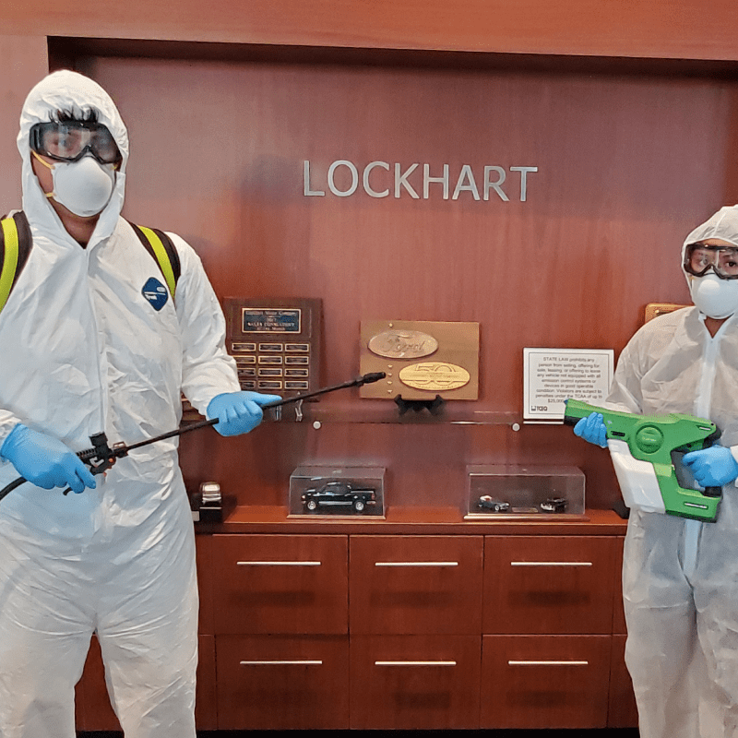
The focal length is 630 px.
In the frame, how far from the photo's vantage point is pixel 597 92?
6.89 ft

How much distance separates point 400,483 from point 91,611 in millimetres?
1149

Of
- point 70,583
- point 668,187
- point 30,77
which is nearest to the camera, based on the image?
point 70,583

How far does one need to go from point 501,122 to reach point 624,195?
48 centimetres

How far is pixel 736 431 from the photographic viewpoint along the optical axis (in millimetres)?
1418

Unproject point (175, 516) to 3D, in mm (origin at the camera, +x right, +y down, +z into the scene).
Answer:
(-430, 328, 1404)

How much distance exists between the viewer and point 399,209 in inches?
83.8

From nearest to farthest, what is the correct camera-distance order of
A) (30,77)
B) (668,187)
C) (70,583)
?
(70,583) < (30,77) < (668,187)

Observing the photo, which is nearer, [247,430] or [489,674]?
[247,430]

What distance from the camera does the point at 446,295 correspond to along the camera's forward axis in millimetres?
2162

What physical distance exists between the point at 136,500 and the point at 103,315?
0.40m

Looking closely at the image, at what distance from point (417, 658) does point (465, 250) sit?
4.41 ft

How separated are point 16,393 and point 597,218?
1.82 metres

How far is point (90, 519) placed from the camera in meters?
1.29

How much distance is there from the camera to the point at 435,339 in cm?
214

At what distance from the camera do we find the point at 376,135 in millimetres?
2098

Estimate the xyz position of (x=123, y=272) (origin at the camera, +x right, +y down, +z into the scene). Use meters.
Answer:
(-0.52, -0.20, 1.33)

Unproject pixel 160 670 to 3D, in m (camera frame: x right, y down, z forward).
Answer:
(-0.46, 0.66, 1.38)

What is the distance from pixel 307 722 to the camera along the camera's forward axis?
2.03 m

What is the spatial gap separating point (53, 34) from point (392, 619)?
2005 millimetres

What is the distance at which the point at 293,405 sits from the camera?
6.74 ft
